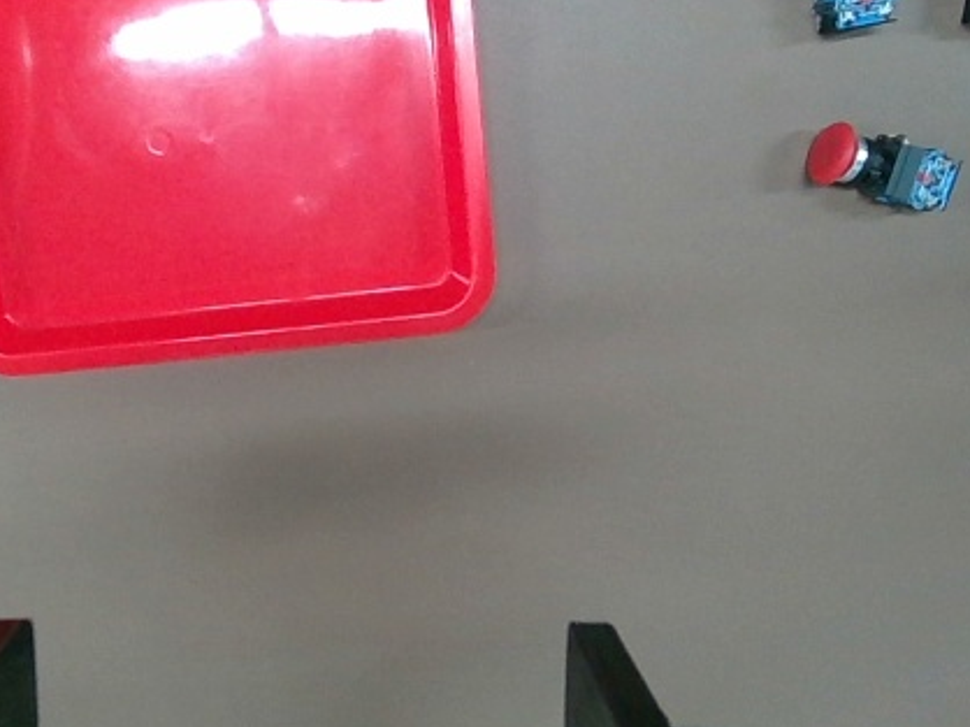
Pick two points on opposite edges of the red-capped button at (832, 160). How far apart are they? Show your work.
Real size ~ 3.8 cm
Edges: (829, 183), (838, 121)
Size in pixels = sqrt((838 - 829)**2 + (183 - 121)**2) = 63 px
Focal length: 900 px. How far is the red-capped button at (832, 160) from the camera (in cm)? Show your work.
Depth = focal length * real size / size in pixels = 900 * 3.8 / 63 = 54.3 cm
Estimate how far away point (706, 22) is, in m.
0.543
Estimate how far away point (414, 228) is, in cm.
56.2
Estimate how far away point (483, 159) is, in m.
0.530
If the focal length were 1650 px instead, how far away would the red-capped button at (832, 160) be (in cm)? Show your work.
Depth = focal length * real size / size in pixels = 1650 * 3.8 / 63 = 99.5 cm
